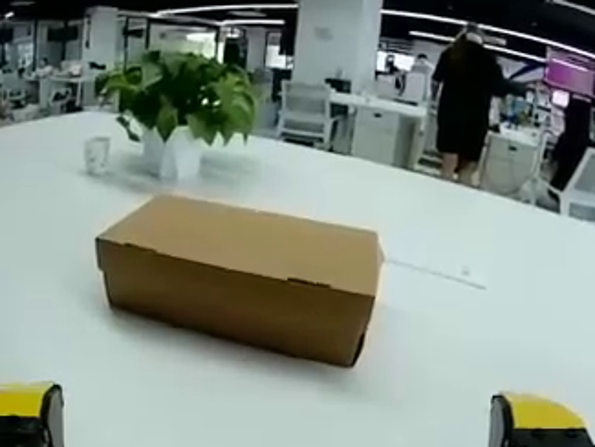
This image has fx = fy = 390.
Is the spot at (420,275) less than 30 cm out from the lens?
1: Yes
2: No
2

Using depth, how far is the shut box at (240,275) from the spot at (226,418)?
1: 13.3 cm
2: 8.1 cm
1

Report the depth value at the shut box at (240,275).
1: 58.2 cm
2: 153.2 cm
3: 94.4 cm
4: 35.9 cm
4

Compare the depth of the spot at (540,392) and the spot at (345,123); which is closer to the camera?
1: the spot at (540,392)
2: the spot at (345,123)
1

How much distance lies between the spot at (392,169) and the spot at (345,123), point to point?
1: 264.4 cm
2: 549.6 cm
1

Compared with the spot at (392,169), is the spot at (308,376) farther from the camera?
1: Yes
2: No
2

